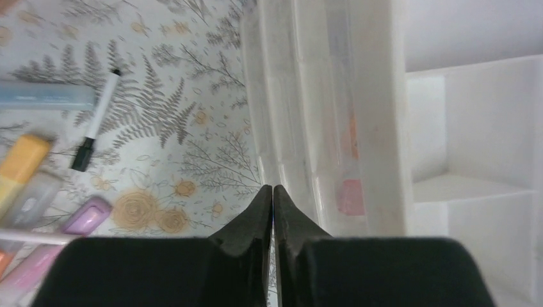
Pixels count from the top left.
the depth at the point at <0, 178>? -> 23.6 centimeters
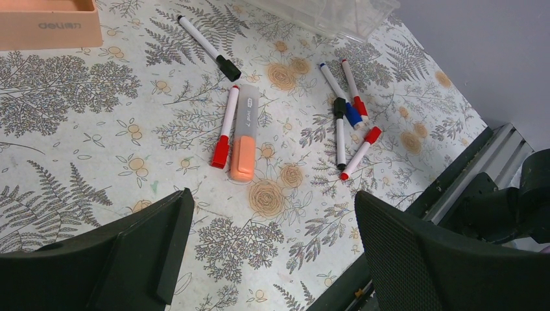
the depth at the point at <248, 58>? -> 36.2 centimeters
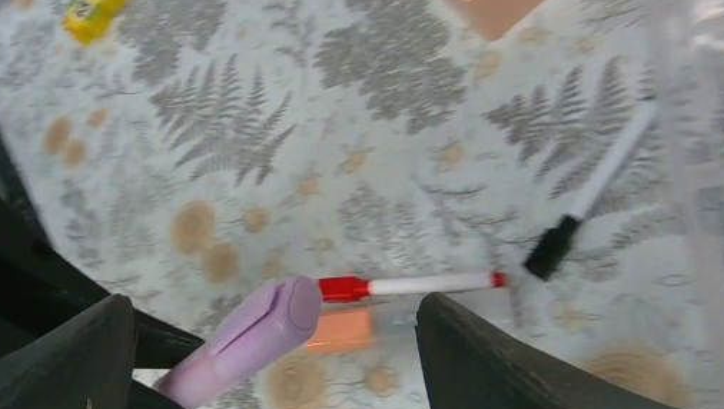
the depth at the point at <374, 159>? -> 38.8 centimeters
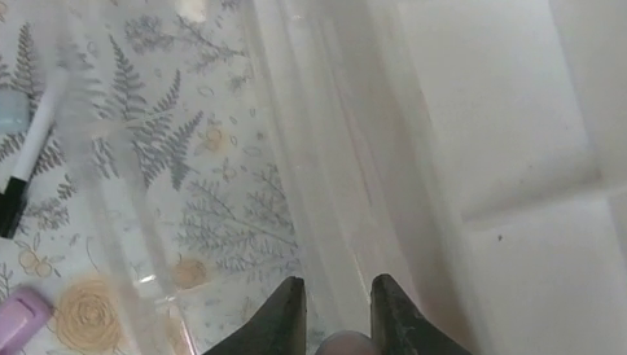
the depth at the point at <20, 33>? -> 33.4 centimeters
